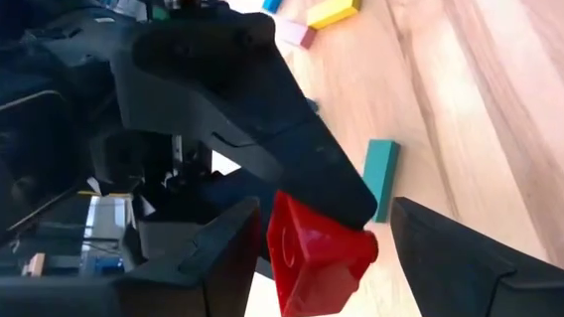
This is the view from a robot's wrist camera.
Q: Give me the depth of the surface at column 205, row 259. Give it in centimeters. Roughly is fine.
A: 7
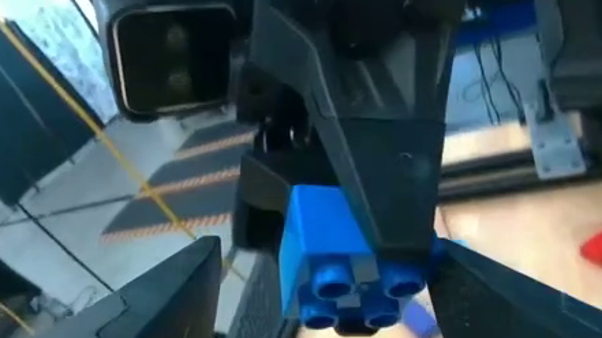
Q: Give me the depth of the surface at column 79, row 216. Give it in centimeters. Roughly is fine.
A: 361
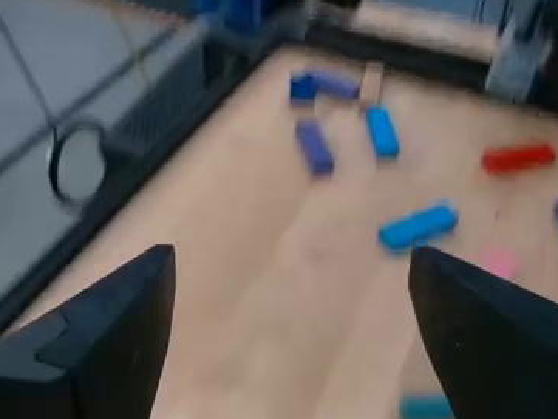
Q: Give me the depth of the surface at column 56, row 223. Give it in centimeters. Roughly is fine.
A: 157
